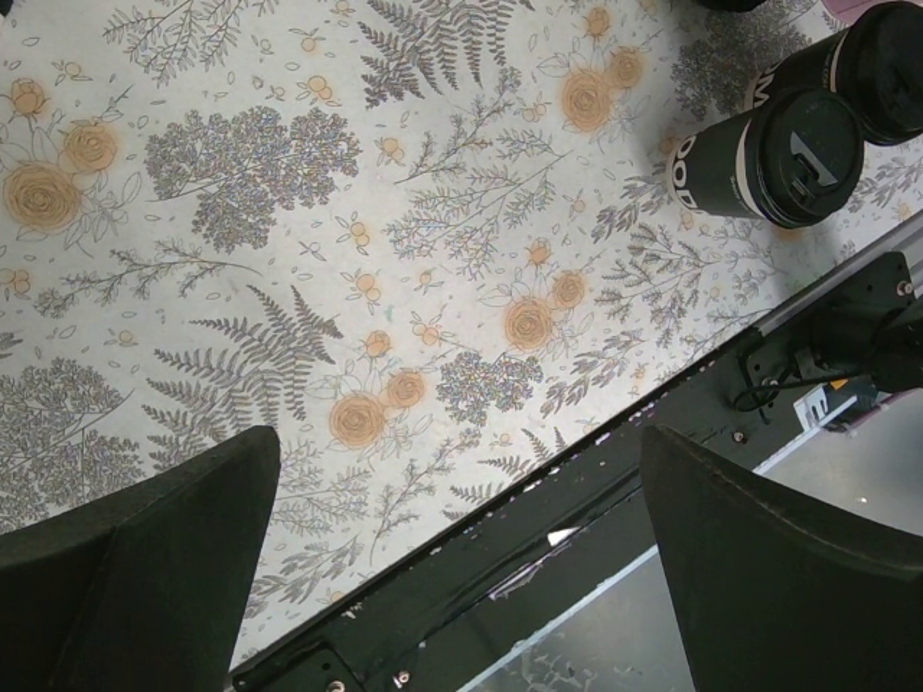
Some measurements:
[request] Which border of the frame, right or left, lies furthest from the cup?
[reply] left
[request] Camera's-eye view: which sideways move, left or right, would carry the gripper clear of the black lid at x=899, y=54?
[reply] left
